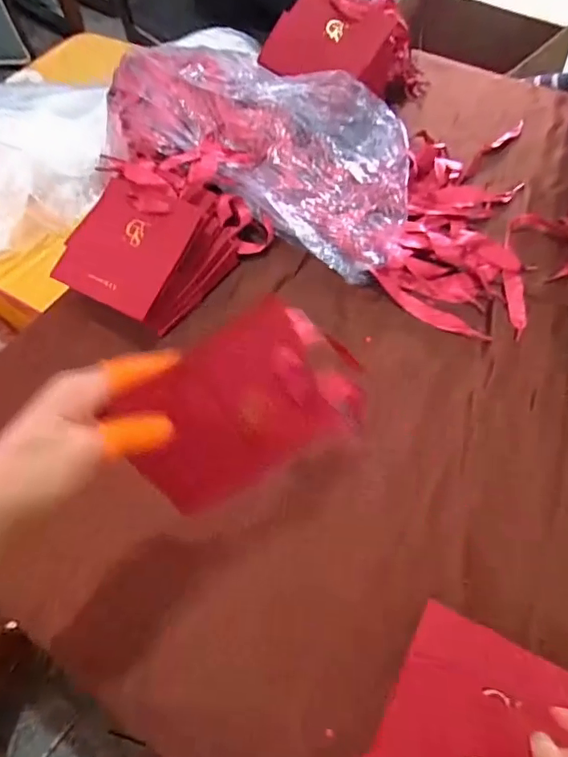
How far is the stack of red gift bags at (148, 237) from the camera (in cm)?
57.2
